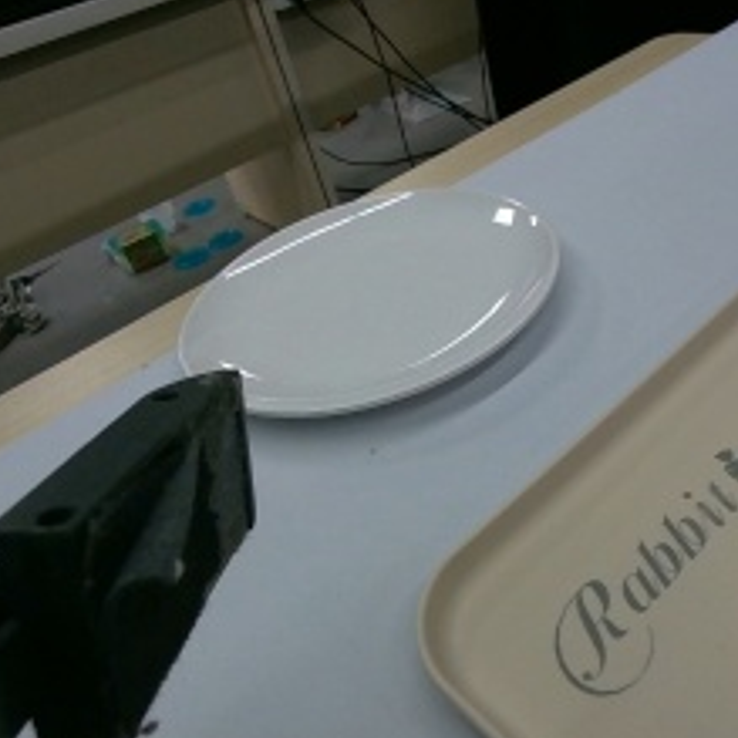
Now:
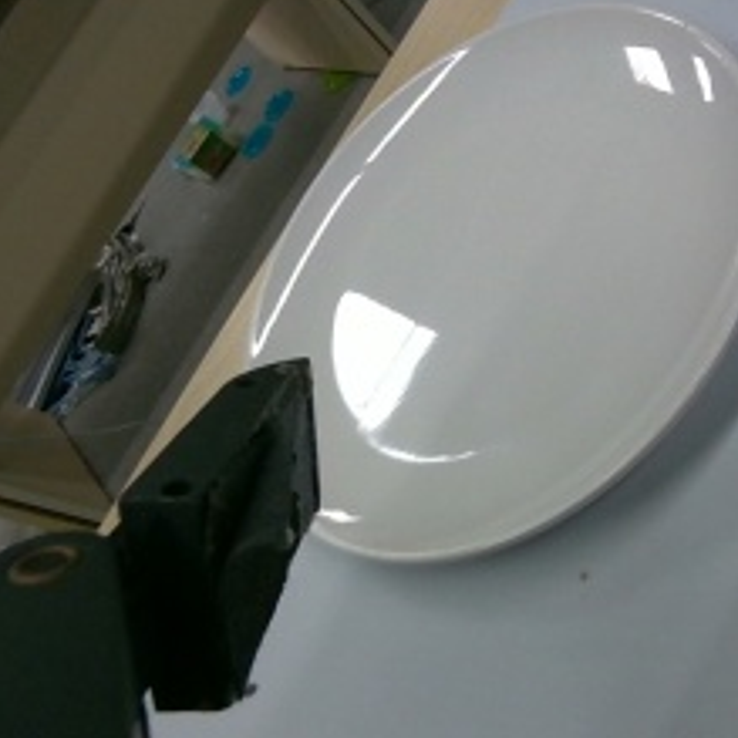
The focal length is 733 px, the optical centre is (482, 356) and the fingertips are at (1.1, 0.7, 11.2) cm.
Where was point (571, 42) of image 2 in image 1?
[471, 204]
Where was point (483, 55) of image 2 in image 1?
[419, 200]
